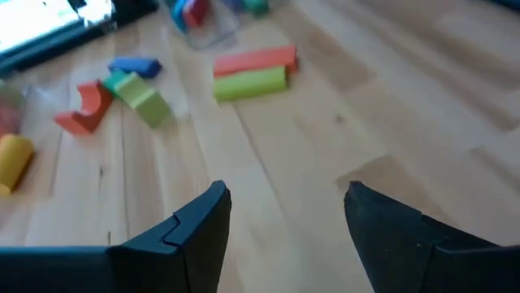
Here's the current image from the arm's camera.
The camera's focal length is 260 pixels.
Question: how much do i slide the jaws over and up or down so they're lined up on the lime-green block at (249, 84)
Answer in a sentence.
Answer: Jog 2.4 centimeters to the left and 2.6 centimeters up.

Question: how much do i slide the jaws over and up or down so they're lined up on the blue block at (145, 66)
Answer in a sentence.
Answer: Jog 15.7 centimeters to the left and 4.1 centimeters up.

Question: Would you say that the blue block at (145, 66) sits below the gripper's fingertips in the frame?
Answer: No.

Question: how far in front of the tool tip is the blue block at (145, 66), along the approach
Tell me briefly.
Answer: The blue block at (145, 66): 24.4 centimeters.

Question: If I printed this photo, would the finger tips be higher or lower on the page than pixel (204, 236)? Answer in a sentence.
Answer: In the photo, the finger tips appear higher than pixel (204, 236).

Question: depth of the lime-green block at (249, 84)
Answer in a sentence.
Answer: I'd estimate 26.2 centimeters.

